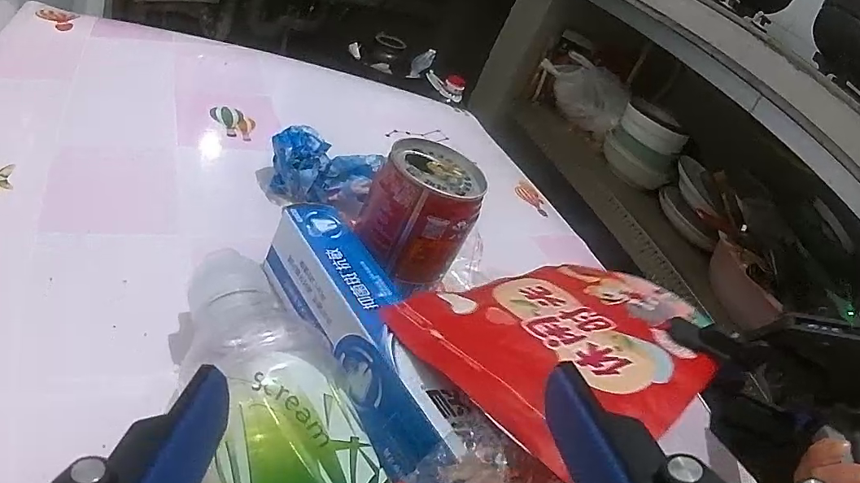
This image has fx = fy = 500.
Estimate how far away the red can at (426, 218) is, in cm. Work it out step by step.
True size ≈ 6.2 cm
Opposite edges: (370, 186), (465, 240)
Size in pixels = √((465 − 370)² + (240 − 186)²) = 109 px
Distance = focal length × true size / size in pixels = 500 × 6.2 / 109 = 28.4 cm
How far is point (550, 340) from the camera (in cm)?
22.3
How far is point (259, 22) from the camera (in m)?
1.394
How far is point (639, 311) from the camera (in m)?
0.253
